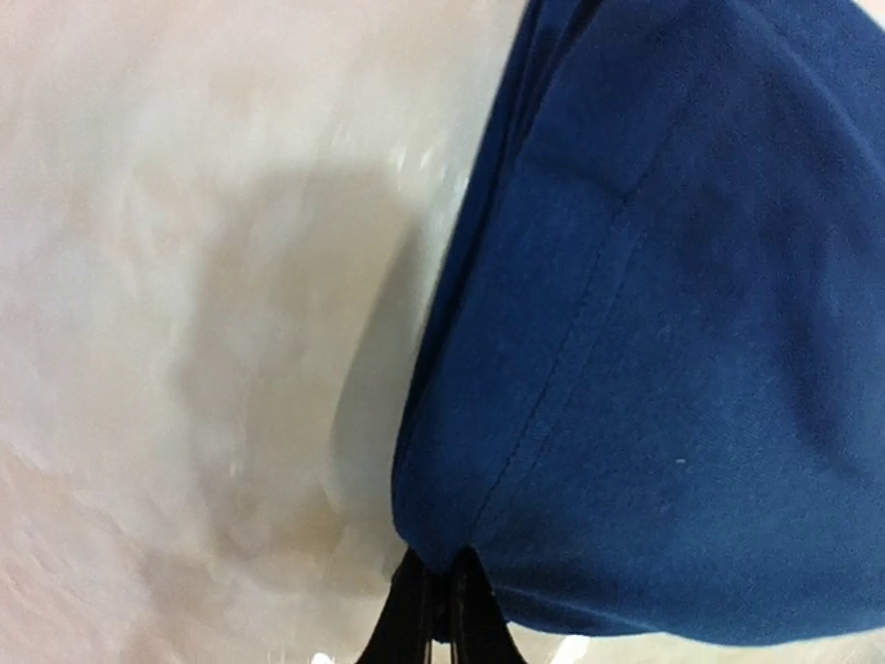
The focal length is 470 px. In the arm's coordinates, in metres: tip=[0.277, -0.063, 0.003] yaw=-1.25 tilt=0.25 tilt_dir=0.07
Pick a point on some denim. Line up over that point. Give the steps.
Denim: at (643, 418)
Spot straight below the gripper: (440, 568)
Offset right in the picture ≈ 0.046 m
Offset up in the picture ≈ 0.031 m
Picture right, in the arm's axes = (cos(yaw), sin(yaw)) = (cos(-1.25), sin(-1.25)) = (0.315, -0.949)
Picture up, in the arm's axes = (-sin(yaw), cos(yaw)) = (0.949, 0.315)
Move = offset right * picture right + offset up * picture up = 0.046 * (0.315, -0.949) + 0.031 * (0.949, 0.315) = (0.044, -0.034) m
Goal = tip + move = (0.277, -0.063) + (0.044, -0.034) = (0.321, -0.097) m
Length of the move = sqrt(0.044^2 + (-0.034)^2) = 0.056 m
Lined up before the move (within 0.02 m)? 0.056 >= 0.02, so no
